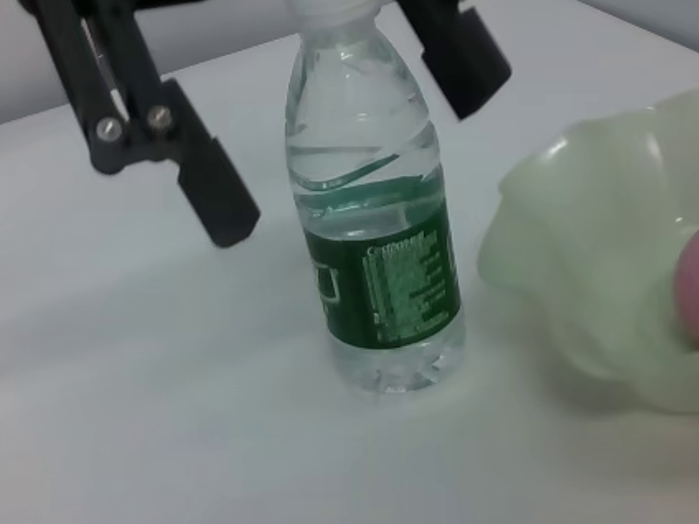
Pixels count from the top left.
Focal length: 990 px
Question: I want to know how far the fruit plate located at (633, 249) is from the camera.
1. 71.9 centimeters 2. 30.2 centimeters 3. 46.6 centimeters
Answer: 3

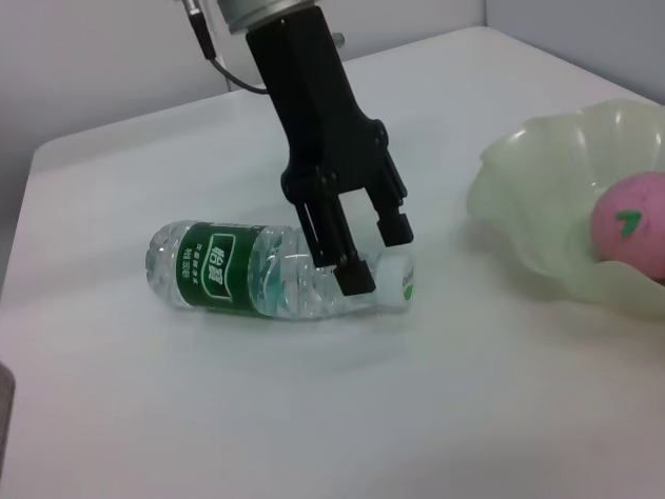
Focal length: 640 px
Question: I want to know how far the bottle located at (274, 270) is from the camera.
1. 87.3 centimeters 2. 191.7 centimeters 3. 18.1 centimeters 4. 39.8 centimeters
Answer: 4

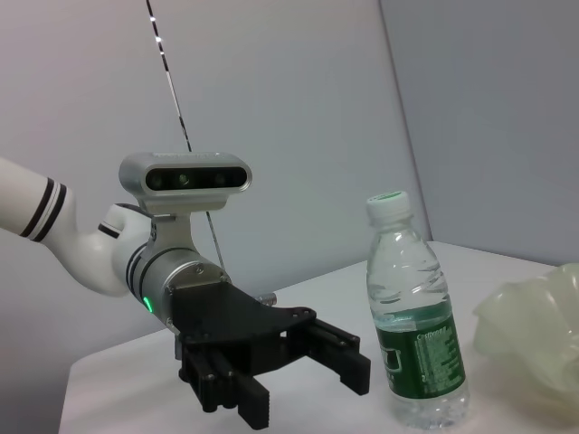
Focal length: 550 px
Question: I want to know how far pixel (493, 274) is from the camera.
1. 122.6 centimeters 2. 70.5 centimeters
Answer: 2

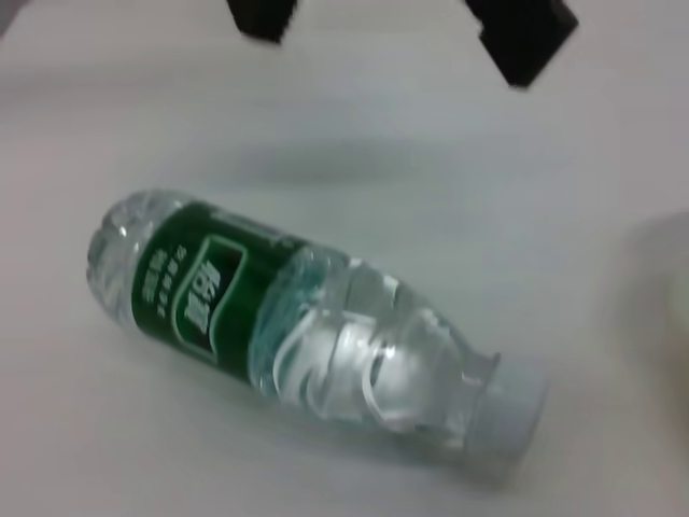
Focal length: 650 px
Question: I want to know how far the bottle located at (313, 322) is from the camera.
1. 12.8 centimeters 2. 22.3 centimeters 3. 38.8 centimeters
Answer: 2

